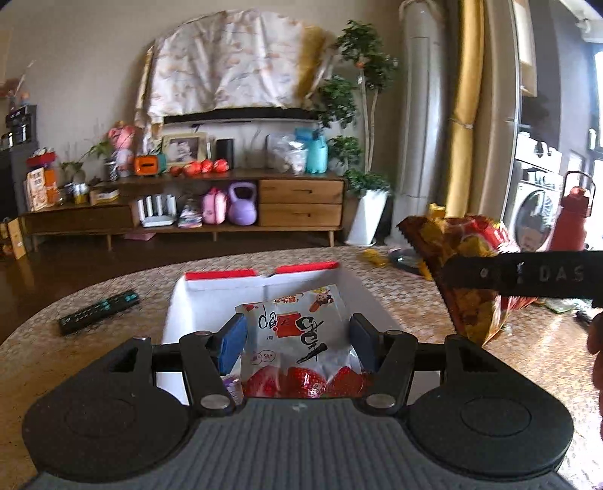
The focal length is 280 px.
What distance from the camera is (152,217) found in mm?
1693

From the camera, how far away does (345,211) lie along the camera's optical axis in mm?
1735

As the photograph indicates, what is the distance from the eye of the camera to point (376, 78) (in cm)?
144.3

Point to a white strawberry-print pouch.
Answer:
(302,339)

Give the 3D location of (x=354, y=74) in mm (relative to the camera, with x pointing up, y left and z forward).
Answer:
(1095, -339, 1476)

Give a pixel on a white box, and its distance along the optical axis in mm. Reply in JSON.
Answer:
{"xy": [264, 290], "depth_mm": 353}

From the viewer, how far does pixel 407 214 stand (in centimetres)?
170.6

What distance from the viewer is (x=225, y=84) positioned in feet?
4.778

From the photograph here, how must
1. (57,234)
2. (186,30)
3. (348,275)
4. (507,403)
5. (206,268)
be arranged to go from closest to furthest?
(507,403) → (348,275) → (206,268) → (186,30) → (57,234)

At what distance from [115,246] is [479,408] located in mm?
2087

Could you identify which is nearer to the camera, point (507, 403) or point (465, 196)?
point (507, 403)

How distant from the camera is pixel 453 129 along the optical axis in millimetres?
1367

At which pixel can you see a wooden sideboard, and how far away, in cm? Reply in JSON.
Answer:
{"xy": [302, 196], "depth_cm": 161.9}

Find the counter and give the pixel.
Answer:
(377, 294)

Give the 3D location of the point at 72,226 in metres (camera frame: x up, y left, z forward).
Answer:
(0.173, 1.586, 1.501)

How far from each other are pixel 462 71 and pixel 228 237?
1.804 metres

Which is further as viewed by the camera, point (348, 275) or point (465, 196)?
point (465, 196)

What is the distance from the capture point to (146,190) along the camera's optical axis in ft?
5.335

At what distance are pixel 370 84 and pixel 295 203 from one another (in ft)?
2.920

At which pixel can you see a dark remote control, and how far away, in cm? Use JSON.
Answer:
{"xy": [99, 311], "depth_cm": 36.5}

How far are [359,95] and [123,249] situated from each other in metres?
1.822

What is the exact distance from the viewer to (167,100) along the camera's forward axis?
1.485 meters
